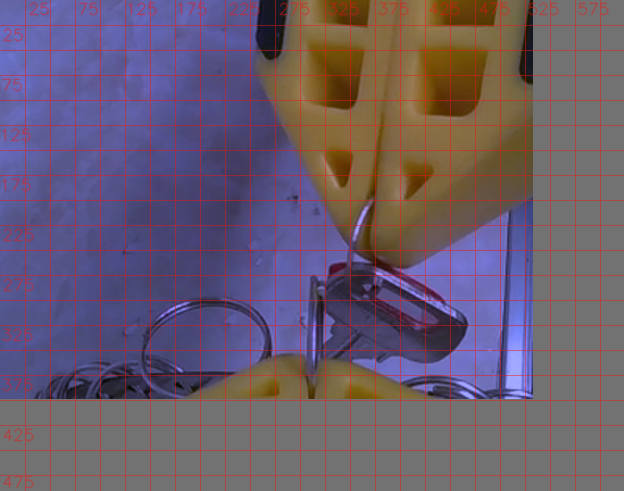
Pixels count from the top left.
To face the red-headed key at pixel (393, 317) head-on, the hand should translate 0.5 in right and 0.1 in up.
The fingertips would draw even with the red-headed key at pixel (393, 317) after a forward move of 0.6 in.
